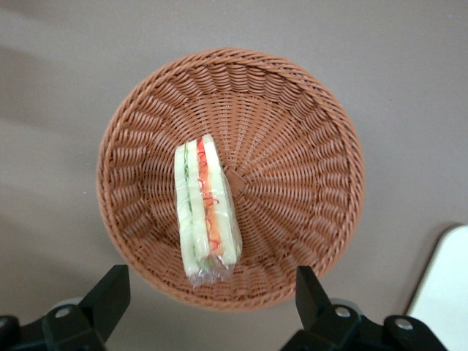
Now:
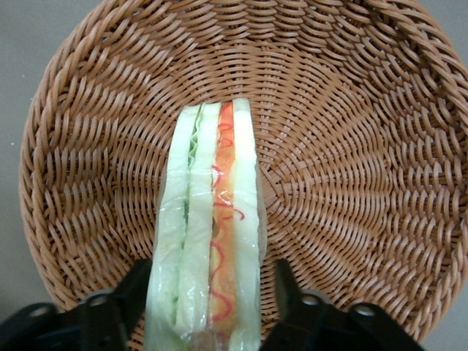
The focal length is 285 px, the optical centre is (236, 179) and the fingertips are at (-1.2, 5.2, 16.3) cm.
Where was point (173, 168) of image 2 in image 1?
[178, 186]
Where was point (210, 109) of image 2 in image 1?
[191, 145]
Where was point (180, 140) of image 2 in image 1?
[178, 169]
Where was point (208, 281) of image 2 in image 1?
[207, 235]
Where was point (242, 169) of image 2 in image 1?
[213, 177]
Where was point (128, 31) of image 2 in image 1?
[147, 101]
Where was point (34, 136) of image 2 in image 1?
[102, 164]
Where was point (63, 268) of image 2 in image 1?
[124, 236]
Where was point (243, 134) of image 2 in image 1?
[211, 156]
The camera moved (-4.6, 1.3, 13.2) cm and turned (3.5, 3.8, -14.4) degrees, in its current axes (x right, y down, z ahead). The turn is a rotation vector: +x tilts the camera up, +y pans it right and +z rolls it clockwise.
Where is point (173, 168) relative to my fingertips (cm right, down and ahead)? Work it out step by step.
Same point in image 1: (178, 186)
Lens distortion: small
With the camera's turn undone = (178, 186) rotated by (-3.5, -3.8, 14.4) degrees = (156, 186)
Parallax in y = 186 - 168 = 18 px
Pixels from centre = 186 - 179 = 7 px
Depth = (focal length × move down - pixels from centre × move ahead) / parallax = (285 × 1.3 - 7 × 13.2) / 18 = (370.5 - 92.4) / 18 = 278.1 / 18 = 15.5 cm
Right of the camera = (x - centre x) × depth / focal length = (173 - 236) × 15.5 / 285 = -3.4 cm
Down from the camera = (y - centre y) × depth / focal length = (168 - 179) × 15.5 / 285 = -0.6 cm
From the fingertips = (right, down, depth) - fingertips = (-3.4, -0.6, 15.5) - (-1.2, 5.2, 16.3) = (-2.2, -5.8, -0.8) cm
Would closing now pinch that exact spot? no
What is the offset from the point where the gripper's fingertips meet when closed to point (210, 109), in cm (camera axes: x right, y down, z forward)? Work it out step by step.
Same point in image 1: (191, 145)
Lens distortion: small
With the camera's turn undone = (191, 145) rotated by (-3.5, -3.8, 14.4) degrees = (180, 150)
Parallax in y = 150 - 109 = 41 px
Pixels from centre = 150 - 179 = -29 px
Depth = (focal length × move down - pixels from centre × move ahead) / parallax = (285 × 1.3 - (-29) × 13.2) / 41 = (370.5 - (-382.8)) / 41 = 753.3 / 41 = 18.4 cm
Right of the camera = (x - centre x) × depth / focal length = (210 - 236) × 18.4 / 285 = -1.7 cm
Down from the camera = (y - centre y) × depth / focal length = (109 - 179) × 18.4 / 285 = -4.5 cm
From the fingertips = (right, down, depth) - fingertips = (-1.7, -4.5, 18.4) - (-1.2, 5.2, 16.3) = (-0.5, -9.7, 2.1) cm
Would closing now pinch that exact spot? no
